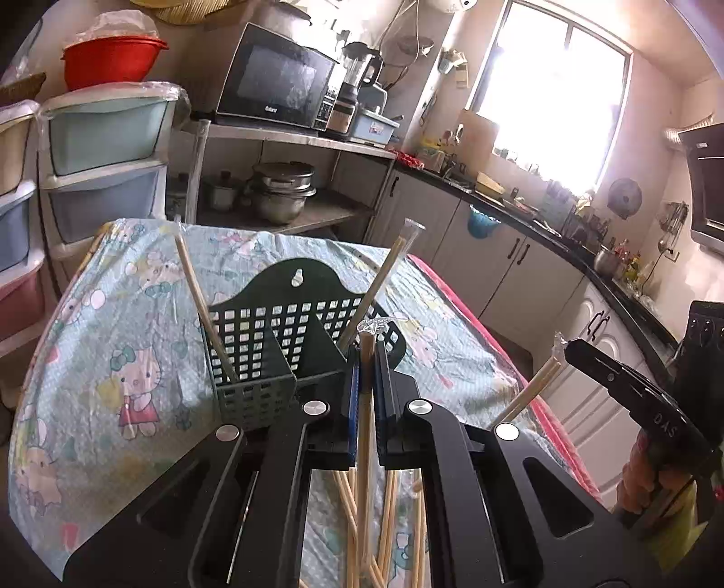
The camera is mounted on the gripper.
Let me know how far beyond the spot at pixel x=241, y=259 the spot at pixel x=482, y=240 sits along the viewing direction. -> 3.0 feet
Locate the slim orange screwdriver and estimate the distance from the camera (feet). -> no slim orange screwdriver in view
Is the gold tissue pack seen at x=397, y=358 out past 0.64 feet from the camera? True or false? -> not in the image
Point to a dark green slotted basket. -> x=272, y=335
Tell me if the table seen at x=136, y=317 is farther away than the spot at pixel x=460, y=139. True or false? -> false
